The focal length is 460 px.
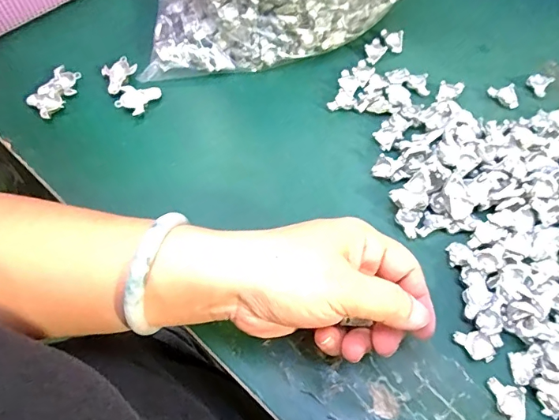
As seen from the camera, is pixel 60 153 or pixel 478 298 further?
pixel 60 153

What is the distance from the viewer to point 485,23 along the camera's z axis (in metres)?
0.41

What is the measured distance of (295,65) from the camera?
0.39 meters

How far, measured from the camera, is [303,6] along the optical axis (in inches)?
13.71

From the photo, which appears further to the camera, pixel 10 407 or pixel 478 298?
pixel 478 298

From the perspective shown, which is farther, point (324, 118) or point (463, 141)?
point (324, 118)

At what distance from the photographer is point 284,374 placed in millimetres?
273

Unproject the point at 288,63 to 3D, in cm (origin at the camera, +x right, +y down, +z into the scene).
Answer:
(0.8, -12.4, 38.8)

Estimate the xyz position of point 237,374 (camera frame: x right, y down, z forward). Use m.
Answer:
(-0.025, 0.099, 0.276)

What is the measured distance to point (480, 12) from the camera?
0.42 m

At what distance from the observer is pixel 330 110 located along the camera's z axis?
36.5cm

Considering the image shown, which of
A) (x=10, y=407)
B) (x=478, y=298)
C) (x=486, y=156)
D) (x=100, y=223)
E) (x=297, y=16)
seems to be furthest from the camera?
(x=297, y=16)

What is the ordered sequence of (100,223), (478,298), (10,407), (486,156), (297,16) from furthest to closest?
(297,16) > (486,156) > (478,298) > (100,223) > (10,407)

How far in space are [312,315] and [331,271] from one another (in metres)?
0.02

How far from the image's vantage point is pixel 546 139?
0.33 meters

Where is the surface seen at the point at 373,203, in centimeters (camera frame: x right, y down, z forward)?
(6.7, -0.5, 32.4)

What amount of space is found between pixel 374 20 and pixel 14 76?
1.019 feet

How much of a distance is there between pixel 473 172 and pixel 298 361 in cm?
17.7

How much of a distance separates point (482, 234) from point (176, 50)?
0.28m

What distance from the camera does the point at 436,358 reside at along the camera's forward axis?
0.901ft

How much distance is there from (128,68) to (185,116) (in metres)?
0.07

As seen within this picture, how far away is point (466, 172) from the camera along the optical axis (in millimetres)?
323

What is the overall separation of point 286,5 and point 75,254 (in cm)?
23.5
